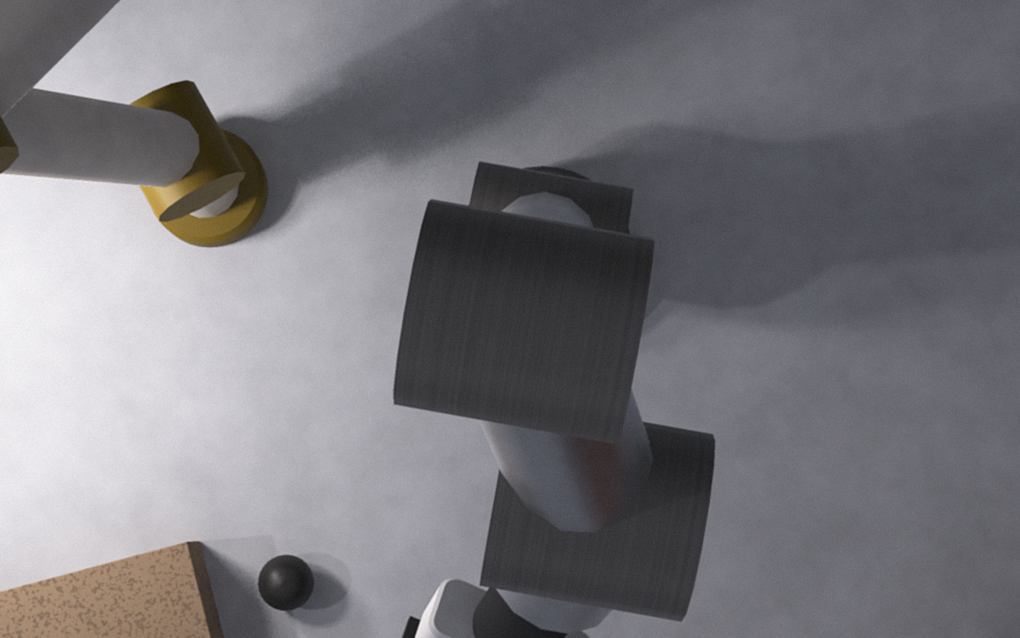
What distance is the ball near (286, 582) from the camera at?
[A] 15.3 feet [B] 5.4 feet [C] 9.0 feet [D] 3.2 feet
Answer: B
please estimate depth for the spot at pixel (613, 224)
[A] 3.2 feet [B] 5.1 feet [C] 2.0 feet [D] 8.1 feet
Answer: B
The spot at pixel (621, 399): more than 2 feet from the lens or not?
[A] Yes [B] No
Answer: A
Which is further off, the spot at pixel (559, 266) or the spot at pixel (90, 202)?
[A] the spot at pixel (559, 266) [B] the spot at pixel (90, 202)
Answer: B
